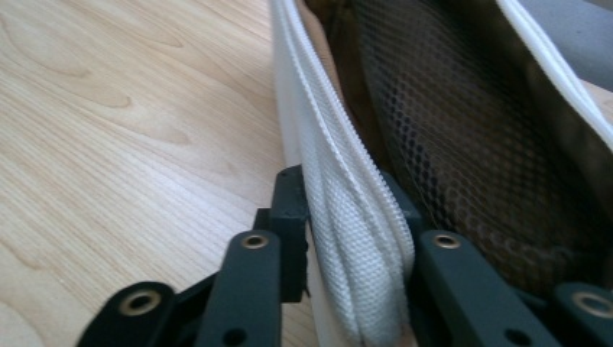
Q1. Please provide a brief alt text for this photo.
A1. Black gripper pinching white zippered fabric with mesh lining

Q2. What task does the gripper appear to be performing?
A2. The gripper appears to be grasping the edge of an open fabric item.

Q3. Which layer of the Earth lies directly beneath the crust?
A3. The mantle

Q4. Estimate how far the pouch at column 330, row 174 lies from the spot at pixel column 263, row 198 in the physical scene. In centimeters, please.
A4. It comes to 9.7 centimeters.

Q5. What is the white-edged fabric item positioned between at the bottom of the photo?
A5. Two dark gripper fingers

